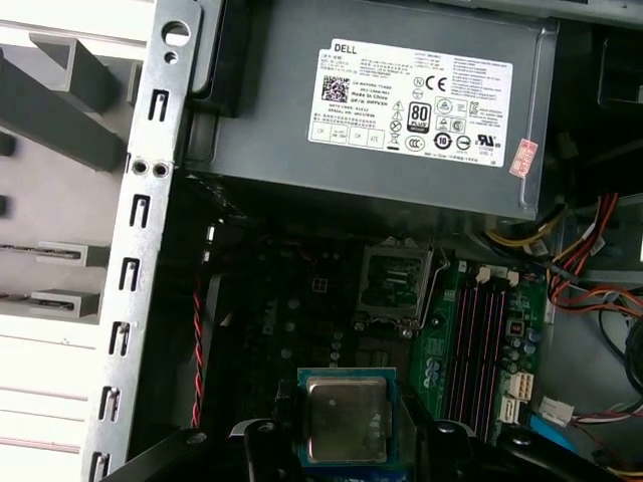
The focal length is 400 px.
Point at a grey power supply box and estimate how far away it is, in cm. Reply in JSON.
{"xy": [382, 111], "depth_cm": 15.5}
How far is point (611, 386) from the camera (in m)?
0.309
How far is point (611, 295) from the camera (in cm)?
26.5
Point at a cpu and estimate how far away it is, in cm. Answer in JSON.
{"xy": [347, 416], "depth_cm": 15.3}
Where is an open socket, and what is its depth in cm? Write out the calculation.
Position in the image: (394, 287)
Endpoints: (387, 322), (400, 242)
Apparent span = √((400 - 387)² + (322 - 242)²) = 81 px
True span ≈ 6.0 cm
Distance = focal length × true span / apparent span = 400 × 6.0 / 81 = 29.6 cm
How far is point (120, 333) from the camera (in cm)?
13.4
